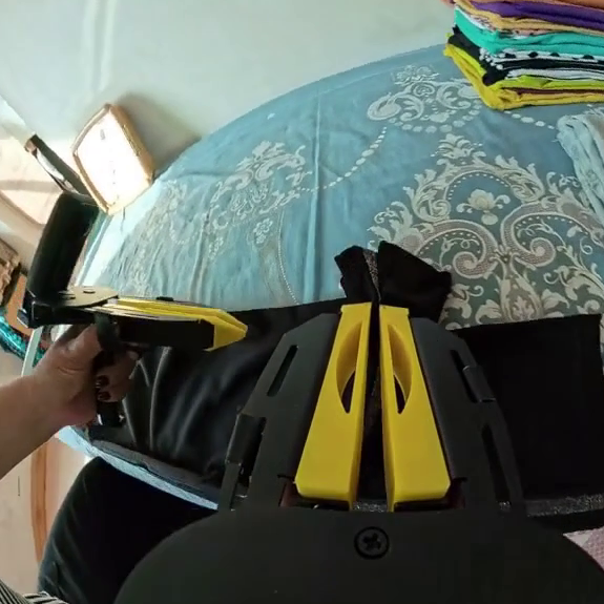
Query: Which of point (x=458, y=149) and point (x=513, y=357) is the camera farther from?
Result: Point (x=458, y=149)
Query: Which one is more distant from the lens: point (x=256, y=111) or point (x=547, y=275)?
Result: Point (x=256, y=111)
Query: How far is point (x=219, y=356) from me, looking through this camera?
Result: 44.0 centimetres
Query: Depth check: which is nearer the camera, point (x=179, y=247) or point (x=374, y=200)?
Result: Point (x=374, y=200)
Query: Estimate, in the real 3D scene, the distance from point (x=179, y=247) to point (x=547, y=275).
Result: 77.1 centimetres
